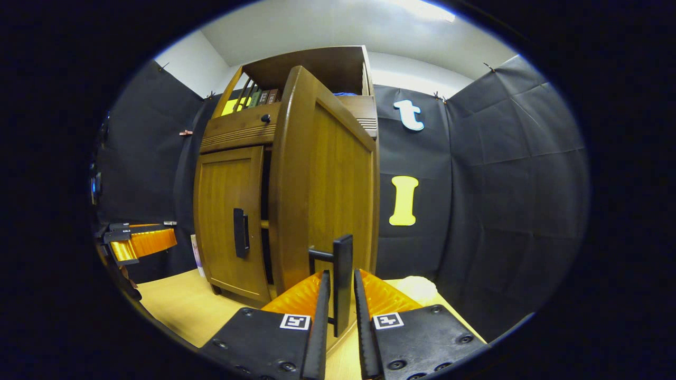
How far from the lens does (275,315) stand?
2.37 inches

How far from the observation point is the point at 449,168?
89.9 centimetres

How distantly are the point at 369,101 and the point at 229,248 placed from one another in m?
0.585

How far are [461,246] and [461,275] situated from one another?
0.212 metres

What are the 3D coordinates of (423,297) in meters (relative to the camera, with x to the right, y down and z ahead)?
(0.293, 0.406, 0.427)

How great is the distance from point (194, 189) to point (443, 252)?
132.5 centimetres

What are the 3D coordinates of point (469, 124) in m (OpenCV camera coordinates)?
(0.799, -0.485, 0.718)

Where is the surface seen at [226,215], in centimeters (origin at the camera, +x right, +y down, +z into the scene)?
(-30.5, 6.4, 38.1)

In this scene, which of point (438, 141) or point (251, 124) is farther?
point (438, 141)

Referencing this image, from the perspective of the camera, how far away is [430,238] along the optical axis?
0.913 meters

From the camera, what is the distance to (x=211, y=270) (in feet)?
1.280

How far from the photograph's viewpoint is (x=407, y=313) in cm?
5.8

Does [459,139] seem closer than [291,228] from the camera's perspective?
No

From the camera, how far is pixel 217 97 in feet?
2.655

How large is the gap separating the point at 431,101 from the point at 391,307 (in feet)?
4.538

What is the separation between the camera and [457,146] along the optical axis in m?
0.844

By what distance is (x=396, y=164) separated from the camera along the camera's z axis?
0.927 meters

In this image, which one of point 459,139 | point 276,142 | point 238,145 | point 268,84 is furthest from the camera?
point 459,139

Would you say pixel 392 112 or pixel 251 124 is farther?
pixel 392 112

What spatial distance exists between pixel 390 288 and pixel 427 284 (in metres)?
0.579

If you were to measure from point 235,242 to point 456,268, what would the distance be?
1127 mm

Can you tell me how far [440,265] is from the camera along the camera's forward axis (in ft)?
2.937

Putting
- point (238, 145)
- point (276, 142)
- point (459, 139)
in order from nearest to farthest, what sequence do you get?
1. point (276, 142)
2. point (238, 145)
3. point (459, 139)
